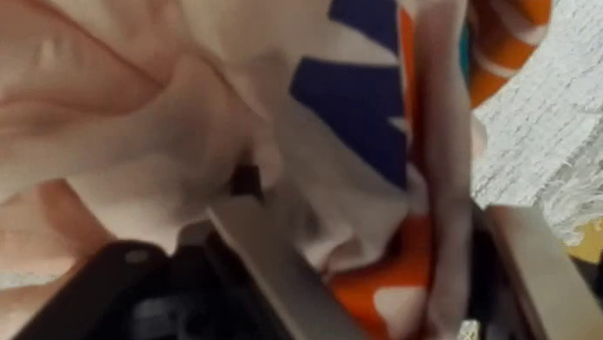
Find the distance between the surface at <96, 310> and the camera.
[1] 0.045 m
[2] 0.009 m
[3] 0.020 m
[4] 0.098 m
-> 4
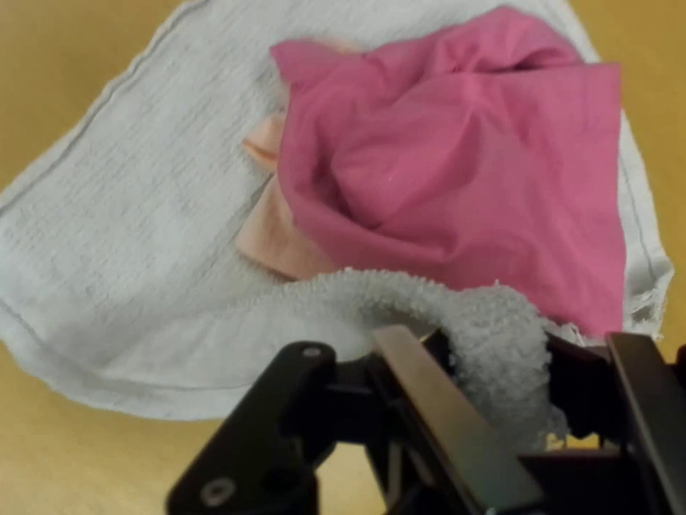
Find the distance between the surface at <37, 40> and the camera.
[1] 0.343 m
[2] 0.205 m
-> 1
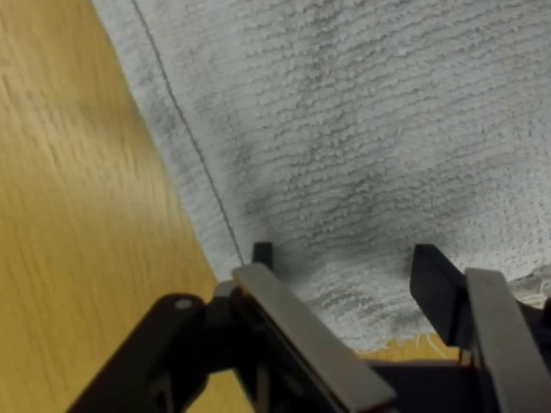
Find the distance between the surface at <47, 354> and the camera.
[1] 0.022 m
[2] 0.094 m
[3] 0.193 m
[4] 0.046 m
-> 3
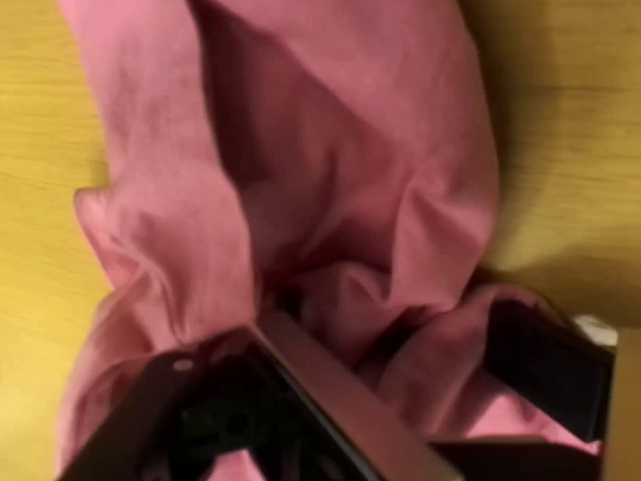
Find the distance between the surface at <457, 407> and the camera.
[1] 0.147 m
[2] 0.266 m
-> 1
